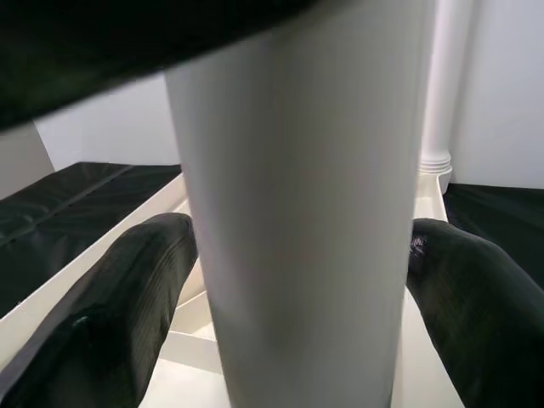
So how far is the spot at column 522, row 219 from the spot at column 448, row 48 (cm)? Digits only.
21.3
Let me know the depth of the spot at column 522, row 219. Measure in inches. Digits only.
15.4
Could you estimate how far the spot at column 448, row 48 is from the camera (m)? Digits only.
0.369
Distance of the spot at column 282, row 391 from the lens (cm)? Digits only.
7.1
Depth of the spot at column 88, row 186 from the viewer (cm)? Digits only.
71.6
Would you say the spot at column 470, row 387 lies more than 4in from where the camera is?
nope
